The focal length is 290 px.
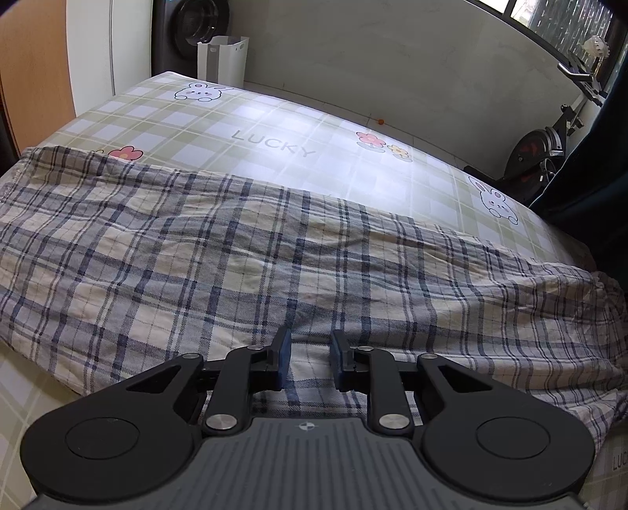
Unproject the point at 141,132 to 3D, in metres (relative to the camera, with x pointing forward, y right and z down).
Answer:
(0.268, -0.185, -0.147)

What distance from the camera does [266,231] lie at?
0.713ft

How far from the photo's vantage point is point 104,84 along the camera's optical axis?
900 mm

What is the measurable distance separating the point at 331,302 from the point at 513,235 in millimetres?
269

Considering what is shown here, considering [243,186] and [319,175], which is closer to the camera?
[243,186]

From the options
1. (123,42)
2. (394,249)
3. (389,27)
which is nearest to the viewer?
(394,249)

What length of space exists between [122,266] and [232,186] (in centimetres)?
11.0

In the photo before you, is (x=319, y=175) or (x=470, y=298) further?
(x=319, y=175)

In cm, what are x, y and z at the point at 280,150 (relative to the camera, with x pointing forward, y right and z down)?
(29.2, -2.9, -11.9)

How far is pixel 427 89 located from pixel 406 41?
31.1 centimetres

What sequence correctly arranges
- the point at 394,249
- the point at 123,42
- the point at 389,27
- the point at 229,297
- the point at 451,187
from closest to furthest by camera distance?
the point at 229,297 → the point at 394,249 → the point at 451,187 → the point at 123,42 → the point at 389,27

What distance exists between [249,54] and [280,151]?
1763 mm

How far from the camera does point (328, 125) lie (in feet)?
1.157

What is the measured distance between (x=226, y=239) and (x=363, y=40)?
1699mm

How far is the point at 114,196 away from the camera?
0.697 ft

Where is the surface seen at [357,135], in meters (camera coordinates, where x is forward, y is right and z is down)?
(0.353, 0.063, -0.167)

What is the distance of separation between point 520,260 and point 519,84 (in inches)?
65.92

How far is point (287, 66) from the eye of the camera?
1528 millimetres

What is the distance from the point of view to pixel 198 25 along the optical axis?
119.0 cm

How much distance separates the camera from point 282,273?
0.662 ft

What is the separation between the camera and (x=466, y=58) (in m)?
1.173

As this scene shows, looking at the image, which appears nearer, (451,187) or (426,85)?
(451,187)

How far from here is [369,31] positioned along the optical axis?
124.8 centimetres
